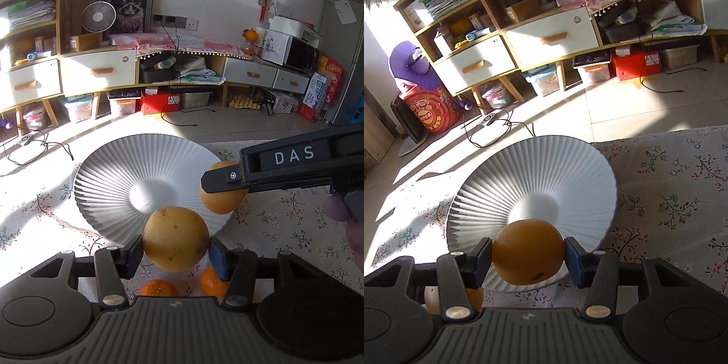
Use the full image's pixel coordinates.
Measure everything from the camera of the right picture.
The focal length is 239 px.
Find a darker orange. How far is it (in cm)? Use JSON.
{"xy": [528, 252], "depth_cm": 12.9}
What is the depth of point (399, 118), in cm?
119.5
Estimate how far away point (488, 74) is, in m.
1.02
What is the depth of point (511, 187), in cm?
32.1
